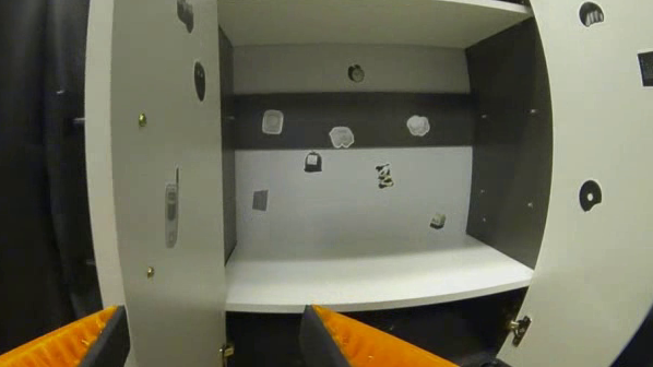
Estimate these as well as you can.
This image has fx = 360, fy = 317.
If I'm looking through this camera, how far away is the spot at [476, 91]?
a: 0.64 metres
b: 0.32 metres
c: 0.16 metres
Answer: a
Depth estimate for the spot at [137, 316], please.
a: 0.15 metres
b: 0.68 metres
c: 0.32 metres
Answer: a
does the spot at [322, 32] sit further than 0.29 metres away from the lens
a: Yes
b: No
Answer: a
